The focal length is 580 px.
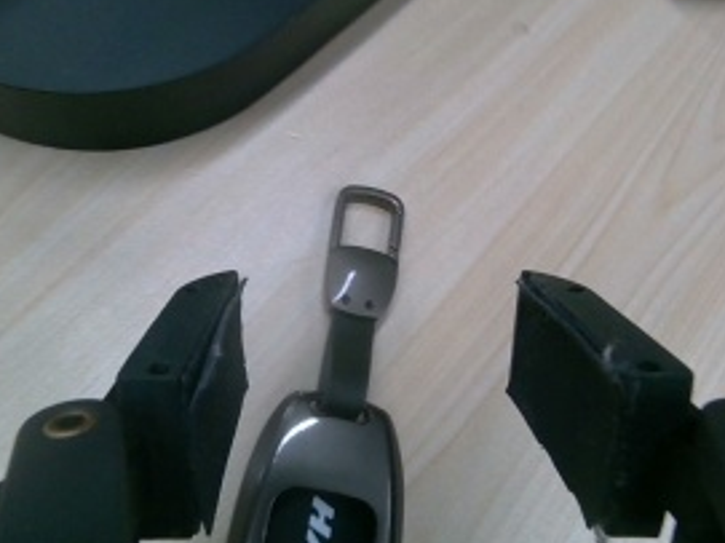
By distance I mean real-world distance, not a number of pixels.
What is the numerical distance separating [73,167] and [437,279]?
115 millimetres

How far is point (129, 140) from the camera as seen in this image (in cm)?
16.8

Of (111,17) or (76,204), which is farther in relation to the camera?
(111,17)

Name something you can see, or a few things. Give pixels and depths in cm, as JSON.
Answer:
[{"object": "dark key fob", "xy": [327, 490], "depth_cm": 13.6}]

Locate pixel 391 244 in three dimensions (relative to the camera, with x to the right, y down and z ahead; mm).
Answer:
(9, -8, 178)

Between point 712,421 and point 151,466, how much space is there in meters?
0.07

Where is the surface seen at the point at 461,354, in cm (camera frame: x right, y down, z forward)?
(2.9, 2.5, 17.4)

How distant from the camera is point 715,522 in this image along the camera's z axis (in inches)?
2.56

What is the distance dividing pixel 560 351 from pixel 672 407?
1.8 cm

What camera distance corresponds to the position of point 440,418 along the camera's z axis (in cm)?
16.7

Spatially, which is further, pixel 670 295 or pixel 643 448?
pixel 670 295

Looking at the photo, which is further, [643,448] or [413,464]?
[413,464]

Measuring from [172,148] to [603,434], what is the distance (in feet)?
0.48

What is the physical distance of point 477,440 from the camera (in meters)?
0.17

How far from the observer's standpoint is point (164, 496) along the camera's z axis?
0.07 meters

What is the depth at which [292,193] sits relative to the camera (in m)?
0.18

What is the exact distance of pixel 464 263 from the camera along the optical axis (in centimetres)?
18.4

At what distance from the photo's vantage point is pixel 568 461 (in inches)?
3.44
